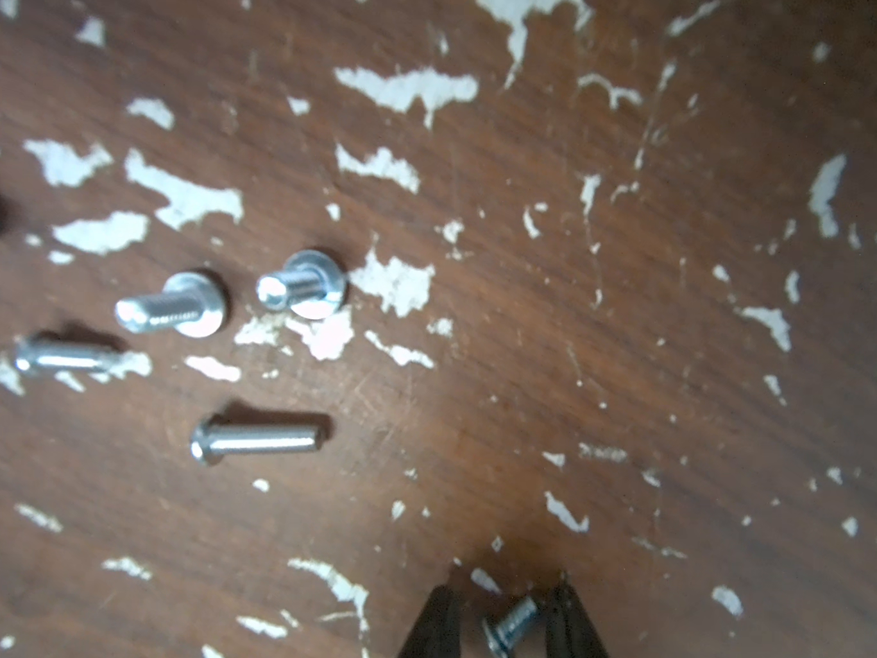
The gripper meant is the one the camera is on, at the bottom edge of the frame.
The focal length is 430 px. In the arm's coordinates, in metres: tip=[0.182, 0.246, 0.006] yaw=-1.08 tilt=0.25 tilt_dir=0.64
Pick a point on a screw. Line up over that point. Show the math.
Screw: pixel (188, 305)
Spot straight below the gripper: (499, 615)
Gap right in the picture ≈ -0.058 m
Gap up in the picture ≈ 0.064 m
Picture right, in the arm's axes = (cos(yaw), sin(yaw)) = (cos(-1.08), sin(-1.08)) = (0.471, -0.882)
Picture up, in the arm's axes = (-sin(yaw), cos(yaw)) = (0.882, 0.471)
Move = gap right × picture right + gap up × picture up = -0.058 × (0.471, -0.882) + 0.064 × (0.882, 0.471) = (0.029, 0.081) m
Goal = tip + move = (0.182, 0.246) + (0.029, 0.081) = (0.211, 0.327) m
Distance to move = √(0.029² + 0.081²) = 0.086 m
Already lined up (within 0.02 m)? 0.086 ≥ 0.02, so no
